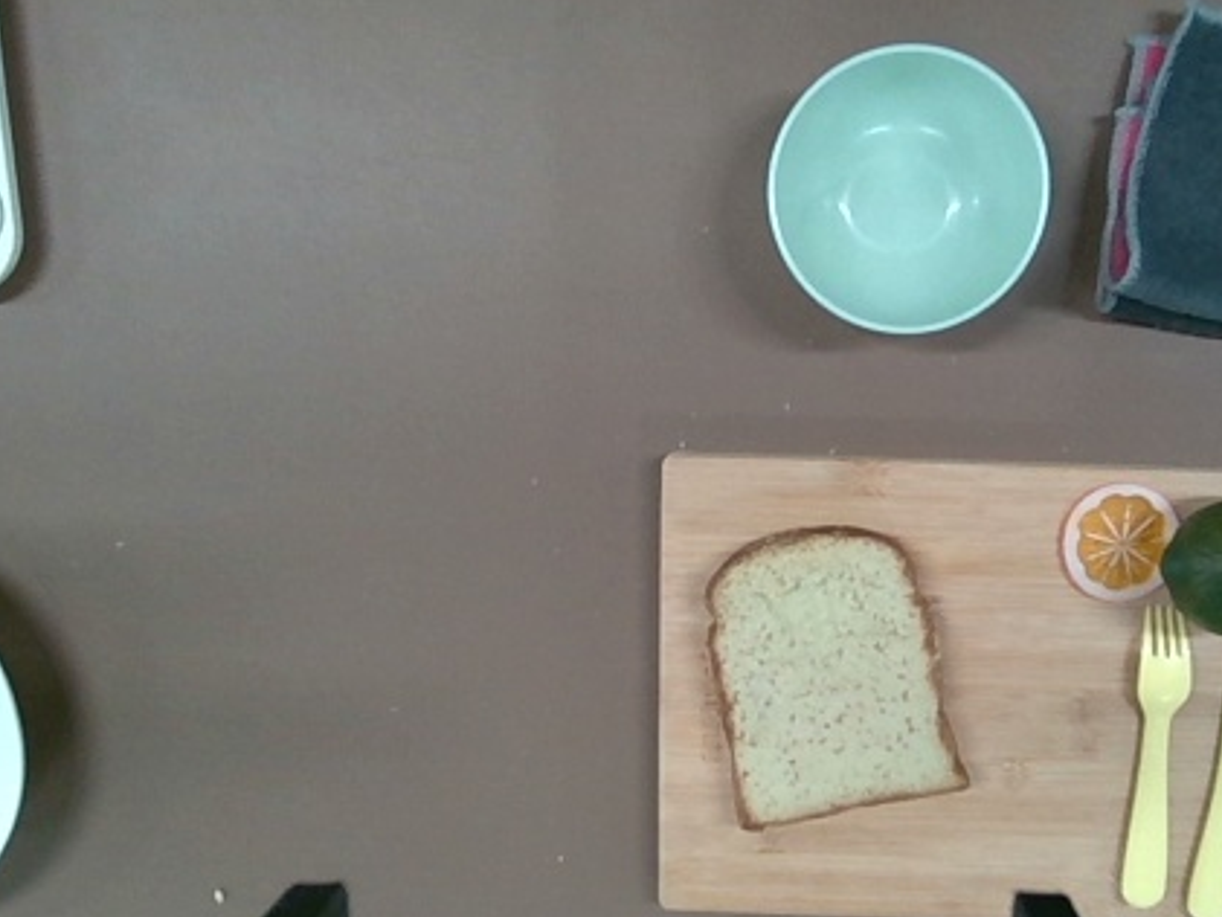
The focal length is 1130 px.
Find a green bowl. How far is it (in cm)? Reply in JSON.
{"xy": [909, 158], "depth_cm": 51.1}
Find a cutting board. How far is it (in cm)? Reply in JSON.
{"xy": [1037, 657], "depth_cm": 55.4}
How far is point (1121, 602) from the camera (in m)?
0.55
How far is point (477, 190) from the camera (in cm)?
53.5
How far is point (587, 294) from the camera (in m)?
0.54
